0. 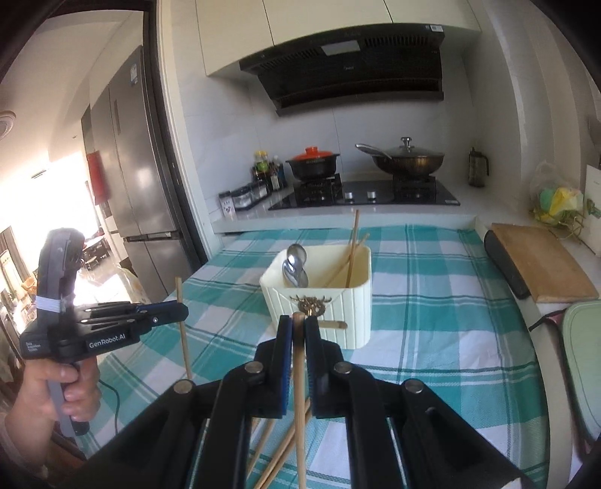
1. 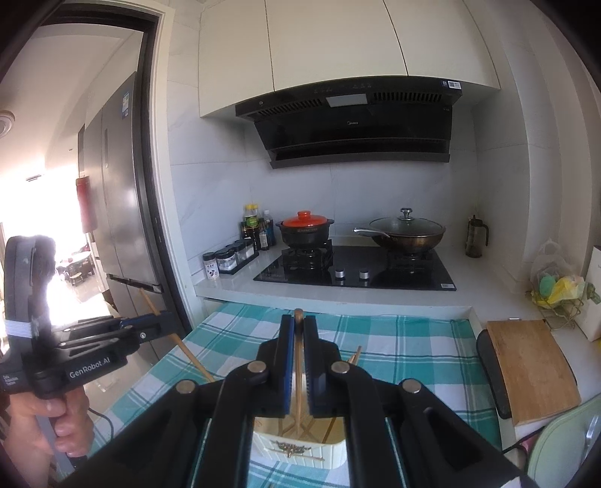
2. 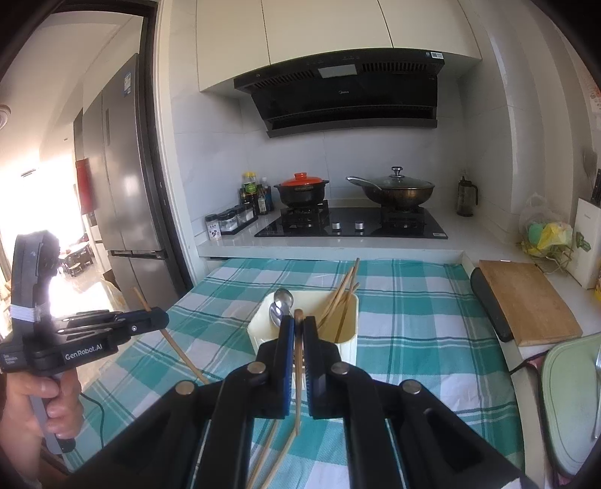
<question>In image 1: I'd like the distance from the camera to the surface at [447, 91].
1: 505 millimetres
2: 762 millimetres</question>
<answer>1</answer>
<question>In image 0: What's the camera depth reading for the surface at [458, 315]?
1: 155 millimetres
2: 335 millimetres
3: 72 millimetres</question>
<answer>2</answer>
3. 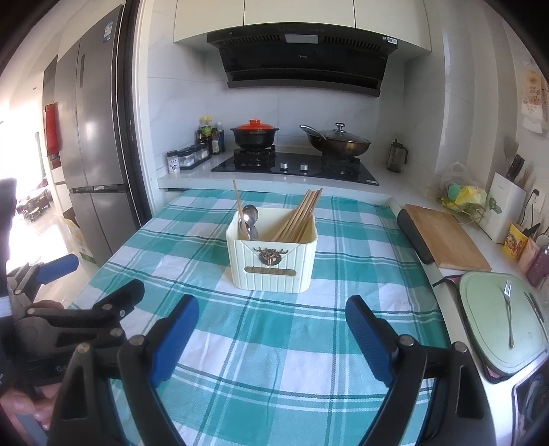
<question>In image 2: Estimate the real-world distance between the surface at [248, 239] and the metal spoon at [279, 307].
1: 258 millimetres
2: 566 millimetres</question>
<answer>2</answer>
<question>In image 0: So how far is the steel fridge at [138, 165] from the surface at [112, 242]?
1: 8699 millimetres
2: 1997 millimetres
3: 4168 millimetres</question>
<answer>2</answer>
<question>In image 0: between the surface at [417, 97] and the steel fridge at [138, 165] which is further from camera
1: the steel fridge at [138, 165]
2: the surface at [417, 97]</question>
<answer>1</answer>
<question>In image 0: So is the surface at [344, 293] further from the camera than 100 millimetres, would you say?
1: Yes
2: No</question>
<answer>1</answer>
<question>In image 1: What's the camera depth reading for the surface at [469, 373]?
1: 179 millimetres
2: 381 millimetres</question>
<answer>2</answer>
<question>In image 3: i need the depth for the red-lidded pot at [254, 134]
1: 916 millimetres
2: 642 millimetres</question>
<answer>1</answer>
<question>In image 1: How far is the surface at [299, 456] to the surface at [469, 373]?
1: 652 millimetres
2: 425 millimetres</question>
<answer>2</answer>
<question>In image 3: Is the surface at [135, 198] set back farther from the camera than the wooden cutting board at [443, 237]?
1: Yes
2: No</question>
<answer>1</answer>
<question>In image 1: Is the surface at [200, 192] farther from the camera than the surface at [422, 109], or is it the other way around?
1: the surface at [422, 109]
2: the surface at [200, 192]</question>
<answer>2</answer>
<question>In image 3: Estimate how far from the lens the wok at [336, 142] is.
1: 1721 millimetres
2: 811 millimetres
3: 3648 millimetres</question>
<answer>2</answer>
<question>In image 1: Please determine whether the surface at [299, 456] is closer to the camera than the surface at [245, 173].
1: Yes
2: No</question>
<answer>1</answer>
